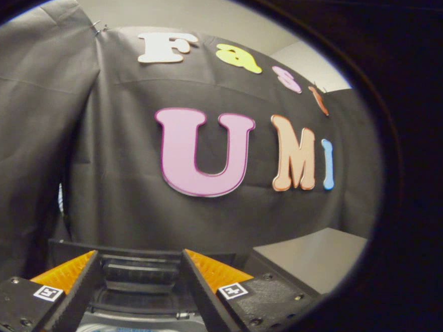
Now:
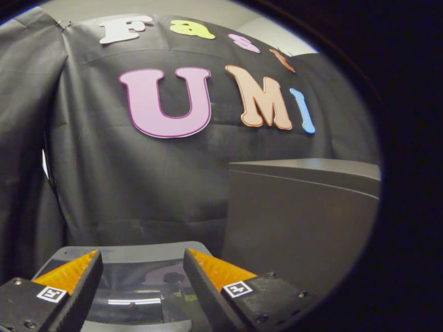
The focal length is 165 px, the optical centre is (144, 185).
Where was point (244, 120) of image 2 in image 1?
[274, 185]
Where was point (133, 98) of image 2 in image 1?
[167, 144]
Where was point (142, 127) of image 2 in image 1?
[171, 180]
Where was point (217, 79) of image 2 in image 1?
[259, 132]
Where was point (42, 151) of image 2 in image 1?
[60, 186]
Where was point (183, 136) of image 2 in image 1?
[211, 196]
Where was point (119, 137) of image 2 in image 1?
[145, 186]
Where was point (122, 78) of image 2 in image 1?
[159, 115]
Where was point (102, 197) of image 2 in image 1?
[115, 241]
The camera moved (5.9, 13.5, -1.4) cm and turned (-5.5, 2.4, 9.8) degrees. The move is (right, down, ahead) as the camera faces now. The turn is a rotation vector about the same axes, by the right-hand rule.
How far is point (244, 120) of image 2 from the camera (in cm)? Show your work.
Same point in image 1: (274, 185)
Lens distortion: too large to triangulate
Depth by eye ≈ 44.2 cm
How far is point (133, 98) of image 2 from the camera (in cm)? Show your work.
Same point in image 1: (167, 144)
Lens distortion: too large to triangulate
Depth by eye ≈ 47.3 cm
